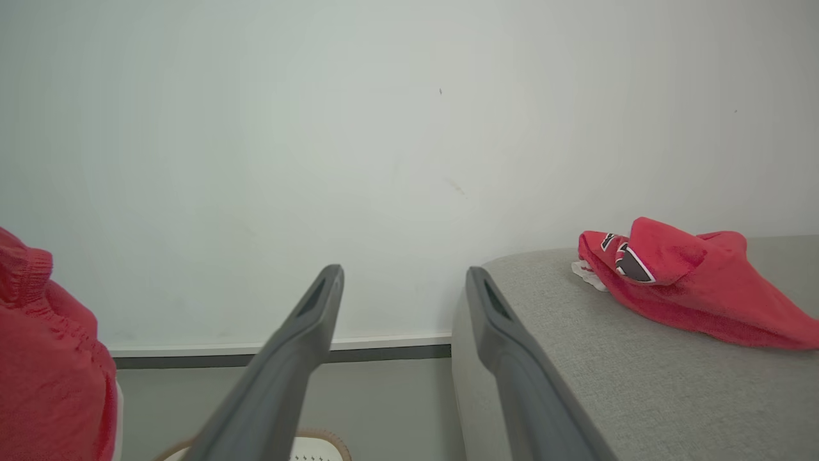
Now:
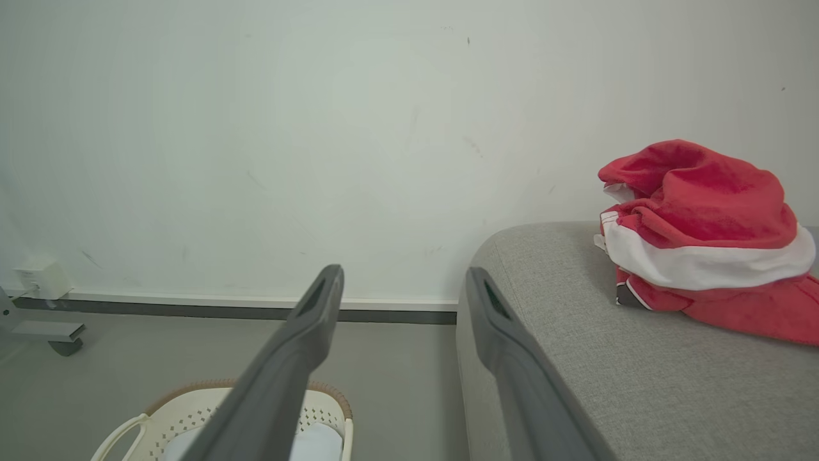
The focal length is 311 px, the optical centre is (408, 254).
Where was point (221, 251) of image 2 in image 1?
[213, 299]
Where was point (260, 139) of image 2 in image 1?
[250, 190]
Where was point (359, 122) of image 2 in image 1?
[344, 169]
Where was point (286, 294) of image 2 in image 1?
hidden
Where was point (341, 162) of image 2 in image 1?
[329, 207]
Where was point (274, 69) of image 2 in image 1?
[261, 126]
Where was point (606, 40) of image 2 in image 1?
[566, 83]
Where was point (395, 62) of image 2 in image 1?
[374, 114]
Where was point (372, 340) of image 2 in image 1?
[368, 380]
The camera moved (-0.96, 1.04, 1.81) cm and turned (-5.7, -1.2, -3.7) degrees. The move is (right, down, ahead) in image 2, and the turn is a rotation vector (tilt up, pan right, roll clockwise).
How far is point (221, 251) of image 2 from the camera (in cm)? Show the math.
In image 1: (213, 299)
Lens distortion: small
Without the rotation = (213, 299) rotated by (5.7, 1.2, 3.7) degrees = (222, 255)
Shift in y = 255 - 251 = 4 px, too small to triangulate
Depth ≈ 70.6 cm
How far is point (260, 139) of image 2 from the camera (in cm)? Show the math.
In image 1: (250, 190)
Lens distortion: small
Without the rotation = (250, 190) rotated by (5.7, 1.2, 3.7) degrees = (259, 148)
Shift in y = 148 - 139 = 9 px, too small to triangulate
Depth ≈ 57.7 cm
